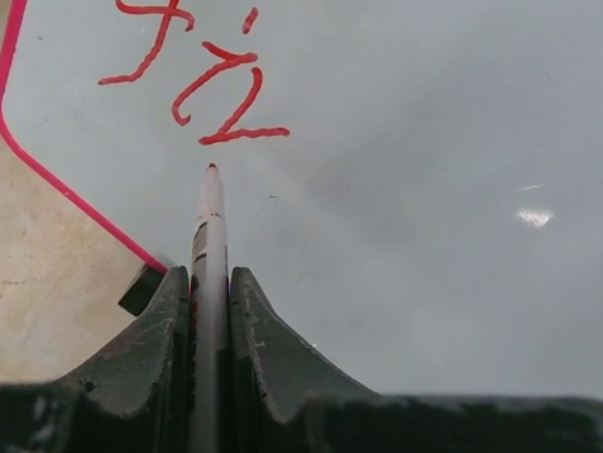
Measure how far the spot at column 316, row 375 and the spot at column 38, row 227 are from each other. (Unit: centimetres) Just the number. 25.4
Can you tell how far the spot at column 110, row 127 is from the camera, in centimetres? Just the number. 22.3
Answer this for the image: the spot at column 316, row 375 closer to the camera than the spot at column 38, row 227? yes
which one is more distant the spot at column 333, row 234 or the spot at column 401, row 72 spot at column 333, row 234
Estimate how far the spot at column 333, row 234 lies from the spot at column 401, row 72 in the physical scene. (Unit: centimetres) Just the number. 7.3
Say how far the spot at column 110, row 127 is from the spot at column 435, row 371. (Unit: centimetres) Just the number. 17.4
